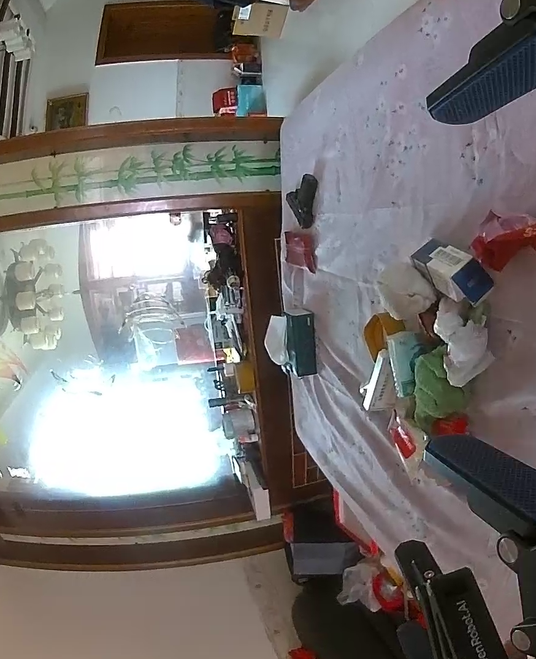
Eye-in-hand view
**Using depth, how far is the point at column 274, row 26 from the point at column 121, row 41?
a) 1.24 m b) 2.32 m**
b)

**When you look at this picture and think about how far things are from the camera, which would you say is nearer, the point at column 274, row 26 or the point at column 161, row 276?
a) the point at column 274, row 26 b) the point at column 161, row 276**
b)

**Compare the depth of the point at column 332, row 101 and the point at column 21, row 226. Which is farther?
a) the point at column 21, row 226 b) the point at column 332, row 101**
a)

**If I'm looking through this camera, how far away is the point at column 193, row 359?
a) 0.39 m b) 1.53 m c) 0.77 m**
b)

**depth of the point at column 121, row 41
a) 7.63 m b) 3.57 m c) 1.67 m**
b)

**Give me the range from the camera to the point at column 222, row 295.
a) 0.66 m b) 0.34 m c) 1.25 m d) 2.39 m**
c)

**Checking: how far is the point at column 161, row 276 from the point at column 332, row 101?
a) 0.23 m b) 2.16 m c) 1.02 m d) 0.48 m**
c)

